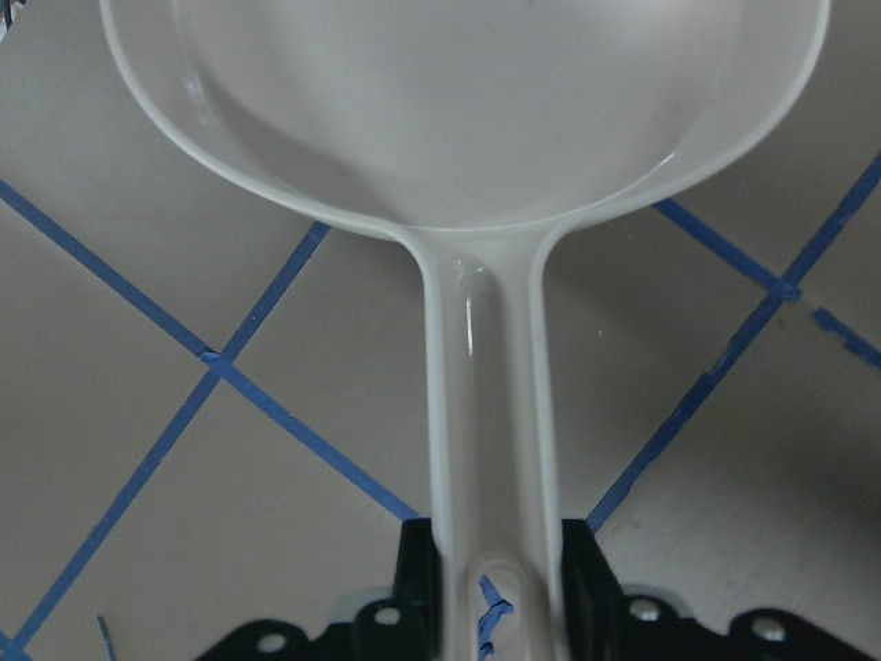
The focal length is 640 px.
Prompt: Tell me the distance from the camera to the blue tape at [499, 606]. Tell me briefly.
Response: About 38.7 centimeters.

